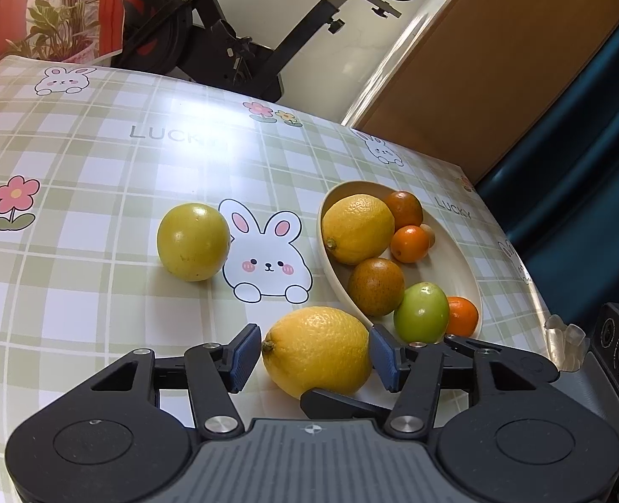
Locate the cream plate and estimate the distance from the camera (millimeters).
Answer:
(445, 269), 329 millimeters

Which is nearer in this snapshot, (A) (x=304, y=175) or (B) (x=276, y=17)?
(A) (x=304, y=175)

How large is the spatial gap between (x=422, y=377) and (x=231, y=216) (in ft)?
0.646

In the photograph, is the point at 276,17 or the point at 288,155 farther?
the point at 276,17

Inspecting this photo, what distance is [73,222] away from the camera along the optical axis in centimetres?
17.0

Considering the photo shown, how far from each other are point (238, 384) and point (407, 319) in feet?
0.512

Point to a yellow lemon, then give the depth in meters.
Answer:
(317,351), 0.147 meters

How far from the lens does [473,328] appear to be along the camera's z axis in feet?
0.834

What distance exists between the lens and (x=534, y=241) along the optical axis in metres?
0.568

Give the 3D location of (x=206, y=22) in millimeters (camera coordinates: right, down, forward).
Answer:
(-332, -733, 776)

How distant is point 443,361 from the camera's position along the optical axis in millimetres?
90

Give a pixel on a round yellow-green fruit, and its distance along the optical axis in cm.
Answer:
(193, 242), 16.6 cm

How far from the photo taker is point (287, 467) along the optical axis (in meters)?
0.047

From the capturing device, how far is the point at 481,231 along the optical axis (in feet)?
1.538

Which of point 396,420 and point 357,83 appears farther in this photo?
point 357,83

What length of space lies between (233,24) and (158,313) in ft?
4.223

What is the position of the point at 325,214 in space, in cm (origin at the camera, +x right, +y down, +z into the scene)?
(1.2, -2.8, 24.4)

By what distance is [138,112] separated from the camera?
0.263 m

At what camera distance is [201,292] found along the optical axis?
0.629 feet

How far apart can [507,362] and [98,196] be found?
0.254m

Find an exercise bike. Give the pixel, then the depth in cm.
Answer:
(235, 47), 67.9 cm
